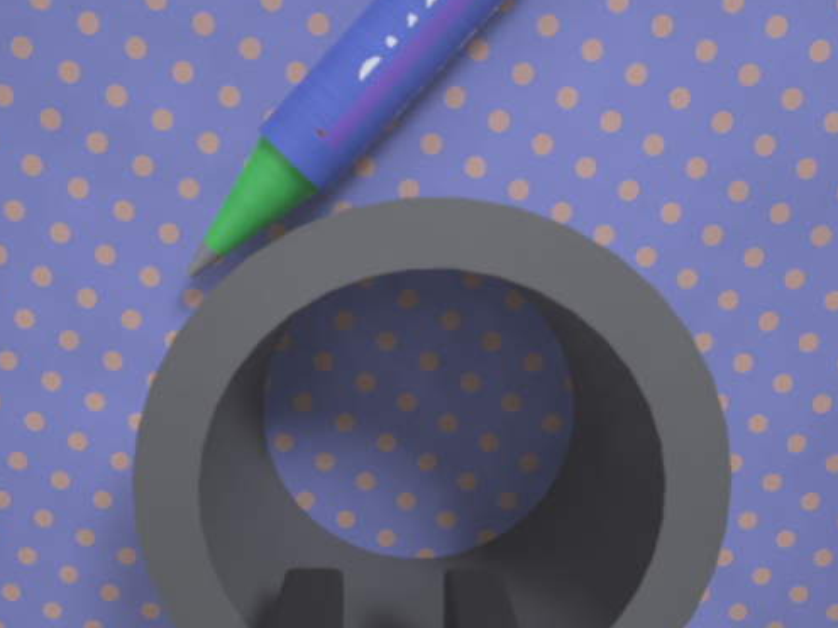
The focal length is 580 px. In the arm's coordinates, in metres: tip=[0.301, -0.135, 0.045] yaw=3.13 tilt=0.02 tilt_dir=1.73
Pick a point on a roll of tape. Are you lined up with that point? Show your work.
Roll of tape: at (559, 562)
Going straight down, the gripper lands at: (392, 494)
Offset right in the picture ≈ 0.035 m
Offset up in the picture ≈ -0.004 m
Picture right, in the arm's axes = (cos(yaw), sin(yaw)) = (cos(3.13), sin(3.13)) = (-1.000, 0.012)
Picture up, in the arm's axes = (-sin(yaw), cos(yaw)) = (-0.012, -1.000)
Move = offset right × picture right + offset up × picture up = 0.035 × (-1.000, 0.012) + (-0.004) × (-0.012, -1.000) = (-0.035, 0.004) m
Target = tip + move = (0.301, -0.135) + (-0.035, 0.004) = (0.266, -0.131) m
Distance to move = √((-0.035)² + 0.004²) = 0.035 m
Lined up (within 0.02 m)? 0.035 ≥ 0.02, so no
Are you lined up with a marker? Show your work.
Marker: at (374, 71)
Going straight down, the gripper lands at: (392, 494)
Offset right in the picture ≈ -0.003 m
Offset up in the picture ≈ 0.095 m
Picture right, in the arm's axes = (cos(yaw), sin(yaw)) = (cos(3.13), sin(3.13)) = (-1.000, 0.012)
Picture up, in the arm's axes = (-sin(yaw), cos(yaw)) = (-0.012, -1.000)
Move = offset right × picture right + offset up × picture up = -0.003 × (-1.000, 0.012) + 0.095 × (-0.012, -1.000) = (0.002, -0.095) m
Target = tip + move = (0.301, -0.135) + (0.002, -0.095) = (0.303, -0.230) m
Distance to move = √(0.002² + (-0.095)²) = 0.095 m
Lined up (within 0.02 m)? 0.095 ≥ 0.02, so no
